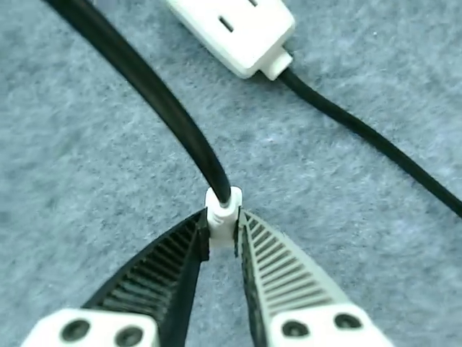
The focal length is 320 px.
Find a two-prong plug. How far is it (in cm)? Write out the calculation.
Location: (221, 208)
Edge pixels: (207, 215), (237, 216)
Apparent size = sqrt((237 - 207)**2 + (216 - 215)**2) = 30 px
Real size ~ 1.2 cm
Distance from the camera = focal length * real size / apparent size = 320 * 1.2 / 30 = 12.8 cm
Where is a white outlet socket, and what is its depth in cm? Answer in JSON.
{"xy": [232, 27], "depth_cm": 11.2}
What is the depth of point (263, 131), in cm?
13.5
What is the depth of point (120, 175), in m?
0.141
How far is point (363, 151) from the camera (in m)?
0.135
